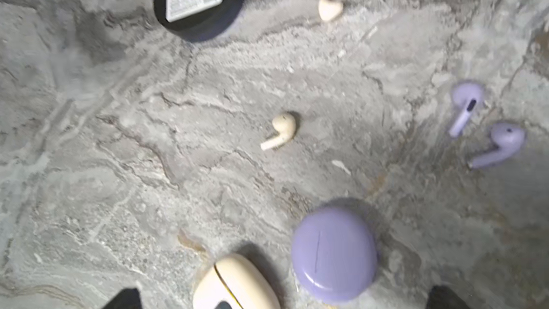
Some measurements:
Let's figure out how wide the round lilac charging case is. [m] 0.050 m.
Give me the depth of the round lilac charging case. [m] 0.192 m.
